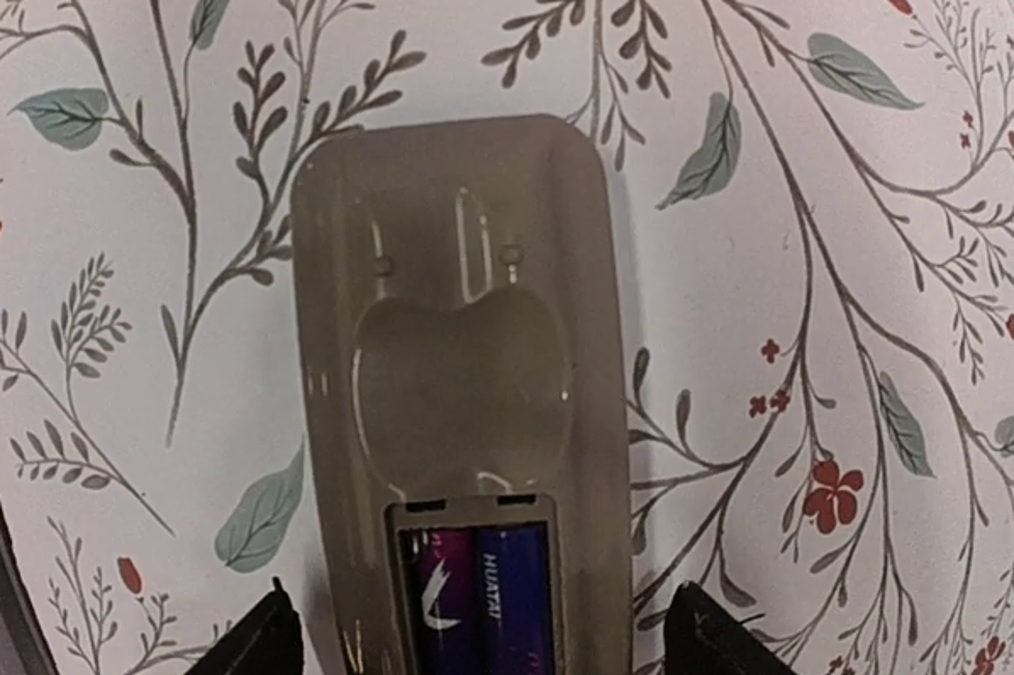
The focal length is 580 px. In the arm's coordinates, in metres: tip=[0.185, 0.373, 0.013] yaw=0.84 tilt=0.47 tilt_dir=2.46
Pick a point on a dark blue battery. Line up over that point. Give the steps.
Dark blue battery: at (514, 562)
Going straight down, the gripper lands at: (481, 617)
Gap right in the image: about 0.005 m
Gap up in the image: about 0.018 m
Image right, in the arm's axes = (cos(yaw), sin(yaw)) = (cos(0.84), sin(0.84)) = (0.667, 0.745)
Image up, in the arm's axes = (-sin(yaw), cos(yaw)) = (-0.745, 0.667)
Move = gap right * image right + gap up * image up = 0.005 * (0.667, 0.745) + 0.018 * (-0.745, 0.667) = (-0.010, 0.016) m
New position = tip + move = (0.185, 0.373) + (-0.010, 0.016) = (0.175, 0.389) m
Distance to move = sqrt((-0.010)^2 + 0.016^2) = 0.019 m
Lined up before moving (within 0.02 m)? 0.019 < 0.02, so yes
